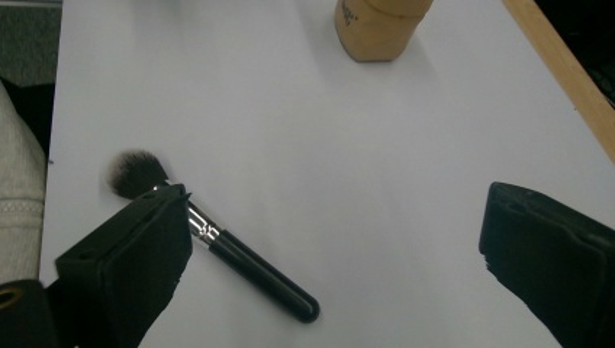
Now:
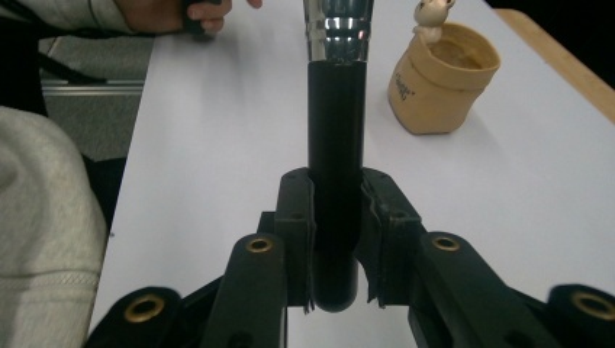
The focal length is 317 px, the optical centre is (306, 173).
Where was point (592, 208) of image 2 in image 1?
[506, 132]
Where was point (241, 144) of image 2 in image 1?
[181, 69]
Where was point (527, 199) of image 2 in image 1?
[453, 124]
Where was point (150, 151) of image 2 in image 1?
[81, 77]
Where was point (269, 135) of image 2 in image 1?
[210, 60]
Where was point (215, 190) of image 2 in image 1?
[156, 118]
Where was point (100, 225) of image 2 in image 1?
[37, 155]
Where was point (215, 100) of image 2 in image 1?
[149, 20]
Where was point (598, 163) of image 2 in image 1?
[519, 91]
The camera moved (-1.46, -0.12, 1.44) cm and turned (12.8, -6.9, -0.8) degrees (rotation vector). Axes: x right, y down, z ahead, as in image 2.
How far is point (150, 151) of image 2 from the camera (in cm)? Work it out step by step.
In image 1: (81, 77)
Lens distortion: small
With the camera's turn undone = (81, 77) rotated by (-12.8, 6.9, 0.8) degrees = (142, 152)
Parallax in x = 142 - 150 = -8 px, too small to triangulate
Depth ≈ 25.5 cm
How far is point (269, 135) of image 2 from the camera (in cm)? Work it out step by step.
In image 1: (210, 60)
Lens distortion: small
With the camera's turn undone = (210, 60) rotated by (-12.8, 6.9, 0.8) degrees = (255, 136)
Parallax in x = 255 - 269 = -14 px
Pixels from centre = 255 - 306 = -51 px
Depth = (focal length * move right - pixels from centre * move ahead) / parallax = (317 * (-1.46) - (-51) * 1.44) / (-14) = (-462.82 - (-73.44)) / (-14) = -389.38 / (-14) = 27.8 cm
